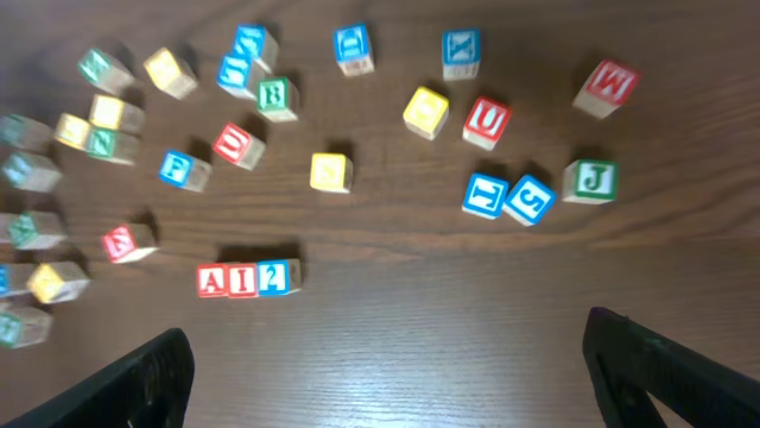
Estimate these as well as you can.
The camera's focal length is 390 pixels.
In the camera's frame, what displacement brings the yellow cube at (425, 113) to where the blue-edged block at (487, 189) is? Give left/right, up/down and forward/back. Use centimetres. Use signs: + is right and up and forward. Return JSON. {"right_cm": 4.8, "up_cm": -6.6, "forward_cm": -1.5}
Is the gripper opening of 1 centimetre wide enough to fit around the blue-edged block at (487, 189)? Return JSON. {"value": false}
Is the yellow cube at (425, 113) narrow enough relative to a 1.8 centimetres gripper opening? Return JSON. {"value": false}
